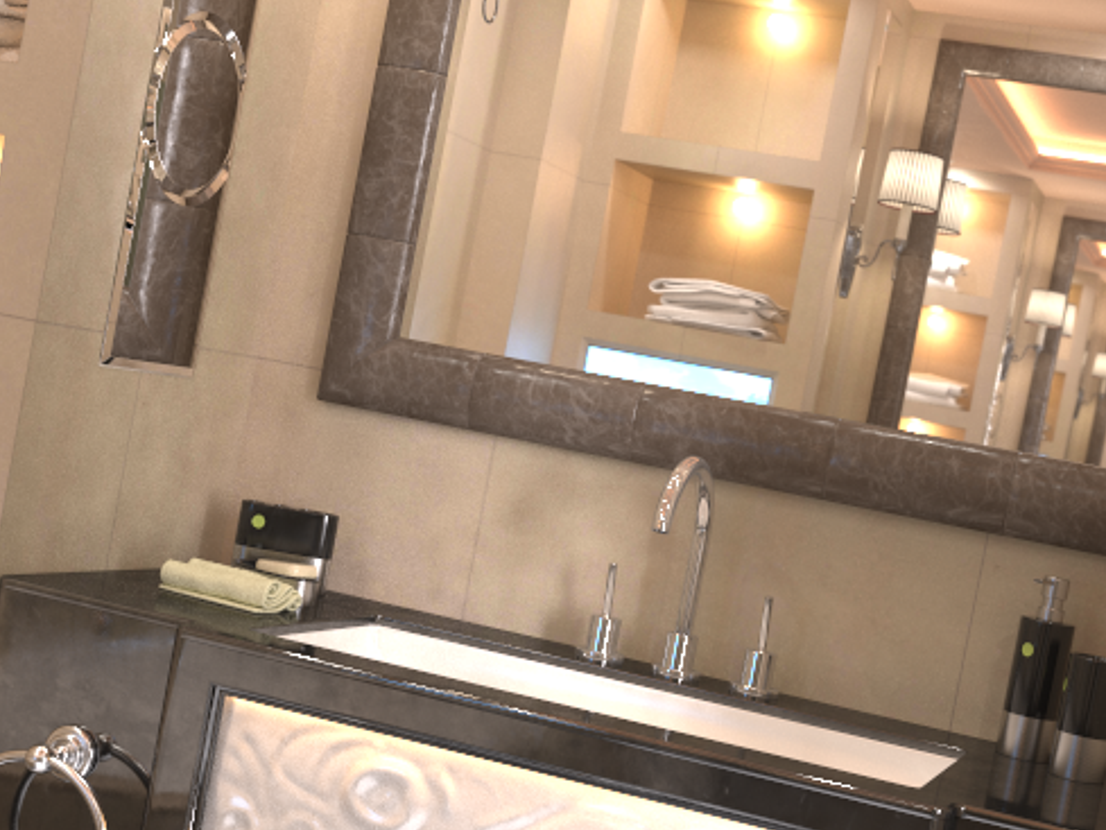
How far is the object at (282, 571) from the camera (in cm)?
244.9
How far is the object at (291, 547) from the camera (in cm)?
254.5
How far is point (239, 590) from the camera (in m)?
2.331
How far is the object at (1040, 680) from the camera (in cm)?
229.3
